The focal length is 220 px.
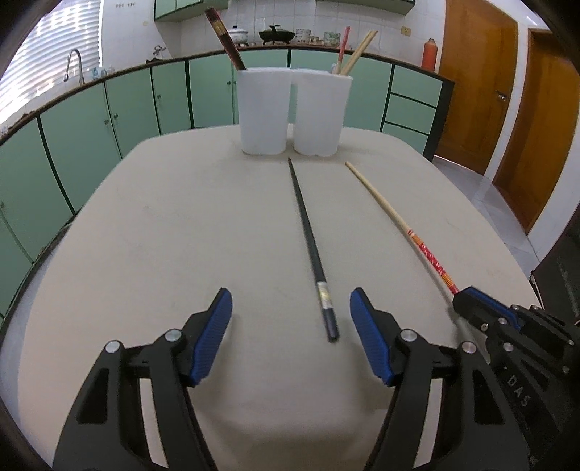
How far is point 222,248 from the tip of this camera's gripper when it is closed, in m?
0.073

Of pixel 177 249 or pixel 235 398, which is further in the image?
pixel 177 249

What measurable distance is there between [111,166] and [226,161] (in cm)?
137.2

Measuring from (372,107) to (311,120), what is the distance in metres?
1.414

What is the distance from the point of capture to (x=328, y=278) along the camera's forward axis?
156 millimetres

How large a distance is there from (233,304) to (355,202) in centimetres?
15.7

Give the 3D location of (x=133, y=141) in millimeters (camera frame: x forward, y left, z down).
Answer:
(1159, 1107, -674)

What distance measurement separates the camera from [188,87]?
1501 millimetres

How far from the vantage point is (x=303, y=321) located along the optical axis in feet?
0.432

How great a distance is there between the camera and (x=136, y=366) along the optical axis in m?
0.057

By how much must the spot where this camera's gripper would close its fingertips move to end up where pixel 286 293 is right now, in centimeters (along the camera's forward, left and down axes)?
(1.6, 0.4, 0.2)

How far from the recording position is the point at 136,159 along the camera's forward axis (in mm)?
299

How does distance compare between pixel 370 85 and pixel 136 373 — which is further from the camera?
pixel 370 85

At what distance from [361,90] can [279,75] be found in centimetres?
142.1

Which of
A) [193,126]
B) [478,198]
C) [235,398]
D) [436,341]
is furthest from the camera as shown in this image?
[193,126]

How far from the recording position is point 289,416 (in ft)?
0.293

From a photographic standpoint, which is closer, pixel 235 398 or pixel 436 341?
pixel 235 398

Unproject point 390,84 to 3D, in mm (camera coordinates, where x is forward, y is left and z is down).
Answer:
(1149, -673, -1049)

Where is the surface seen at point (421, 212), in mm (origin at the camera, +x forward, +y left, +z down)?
(221, -147, -29)

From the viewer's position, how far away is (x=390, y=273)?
6.32 inches

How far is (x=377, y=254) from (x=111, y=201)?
313mm

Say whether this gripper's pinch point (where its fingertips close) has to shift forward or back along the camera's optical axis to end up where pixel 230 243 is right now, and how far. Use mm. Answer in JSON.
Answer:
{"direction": "forward", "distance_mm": 45}

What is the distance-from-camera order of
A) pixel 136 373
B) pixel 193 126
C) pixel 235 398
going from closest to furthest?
pixel 136 373
pixel 235 398
pixel 193 126

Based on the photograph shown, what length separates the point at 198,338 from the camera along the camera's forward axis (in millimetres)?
74

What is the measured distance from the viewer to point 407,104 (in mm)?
1205

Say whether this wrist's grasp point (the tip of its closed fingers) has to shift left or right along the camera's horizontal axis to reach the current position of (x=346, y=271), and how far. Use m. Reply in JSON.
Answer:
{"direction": "right", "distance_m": 0.040}

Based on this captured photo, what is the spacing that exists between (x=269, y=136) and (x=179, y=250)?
0.193 m
